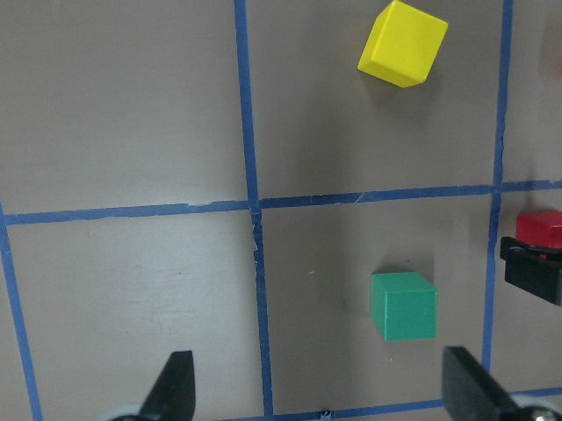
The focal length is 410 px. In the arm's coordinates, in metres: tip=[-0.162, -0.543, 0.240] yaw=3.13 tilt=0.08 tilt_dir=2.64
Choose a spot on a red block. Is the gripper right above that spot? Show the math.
Red block: pixel (537, 228)
Spot straight below the gripper: (280, 233)
Gap right in the image ≈ 0.242 m
Gap up in the image ≈ 0.002 m
Image right, in the arm's axes = (cos(yaw), sin(yaw)) = (cos(3.13), sin(3.13)) = (-1.000, 0.012)
Image up, in the arm's axes = (-sin(yaw), cos(yaw)) = (-0.012, -1.000)
Move = gap right × image right + gap up × image up = 0.242 × (-1.000, 0.012) + 0.002 × (-0.012, -1.000) = (-0.242, 0.001) m
Target = tip + move = (-0.162, -0.543) + (-0.242, 0.001) = (-0.404, -0.542) m
Distance to move = √((-0.242)² + 0.001²) = 0.242 m
Lined up (within 0.02 m)? 0.242 ≥ 0.02, so no
